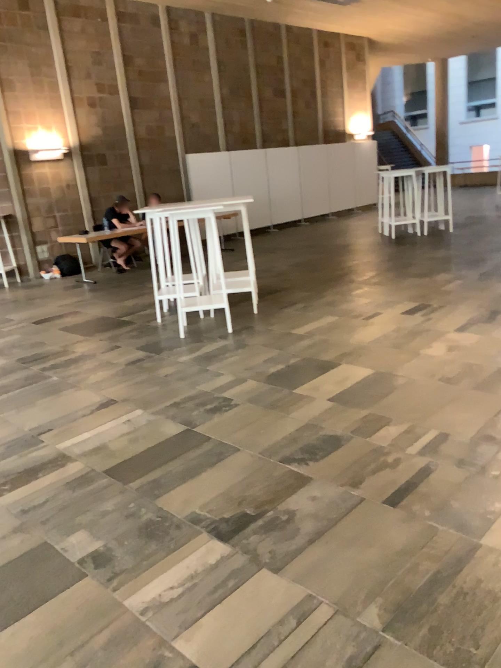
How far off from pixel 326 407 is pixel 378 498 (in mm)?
1008

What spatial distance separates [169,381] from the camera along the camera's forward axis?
13.3 feet

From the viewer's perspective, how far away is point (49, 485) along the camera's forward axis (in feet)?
9.25

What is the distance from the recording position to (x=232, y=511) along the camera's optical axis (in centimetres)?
244

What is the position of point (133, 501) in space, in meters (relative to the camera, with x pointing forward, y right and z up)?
(2.60, -0.55, -0.83)

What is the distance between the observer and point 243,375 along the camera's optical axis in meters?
4.03

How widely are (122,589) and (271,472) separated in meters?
0.94

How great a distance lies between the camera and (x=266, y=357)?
4348 millimetres

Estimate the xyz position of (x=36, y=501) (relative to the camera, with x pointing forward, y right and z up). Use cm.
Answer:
(269, -104, -86)

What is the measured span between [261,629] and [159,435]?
5.24 feet

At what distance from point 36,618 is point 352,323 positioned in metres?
3.58

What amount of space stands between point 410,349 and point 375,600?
256cm

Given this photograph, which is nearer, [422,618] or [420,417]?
[422,618]

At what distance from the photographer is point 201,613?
6.19 feet

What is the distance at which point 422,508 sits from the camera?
2312 mm

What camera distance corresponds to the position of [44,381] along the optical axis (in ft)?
14.4

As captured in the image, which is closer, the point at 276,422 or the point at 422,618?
the point at 422,618

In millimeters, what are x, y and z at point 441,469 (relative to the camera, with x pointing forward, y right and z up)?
(2590, 905, -675)

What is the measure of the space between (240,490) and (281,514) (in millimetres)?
283

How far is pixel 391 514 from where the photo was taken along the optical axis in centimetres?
230
